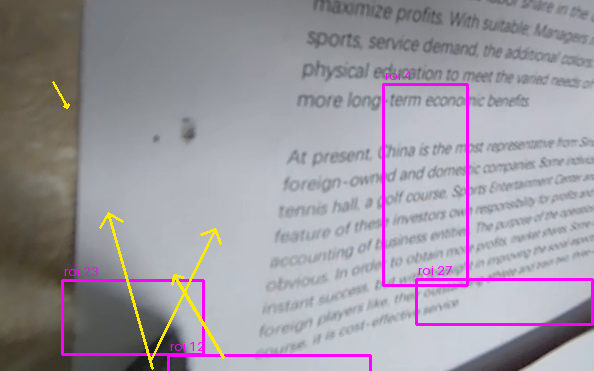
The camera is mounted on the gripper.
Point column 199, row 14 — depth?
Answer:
Roughly 72 mm.
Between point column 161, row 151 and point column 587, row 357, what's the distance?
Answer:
Roughly 156 mm.
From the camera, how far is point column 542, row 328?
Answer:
Roughly 147 mm.
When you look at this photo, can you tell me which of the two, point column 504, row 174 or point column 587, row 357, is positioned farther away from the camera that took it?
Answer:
Point column 587, row 357.
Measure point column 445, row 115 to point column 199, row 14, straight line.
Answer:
Roughly 48 mm.
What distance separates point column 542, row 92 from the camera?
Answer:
Roughly 98 mm.
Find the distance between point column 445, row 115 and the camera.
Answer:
Roughly 93 mm.
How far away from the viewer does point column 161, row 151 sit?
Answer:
Roughly 80 mm.
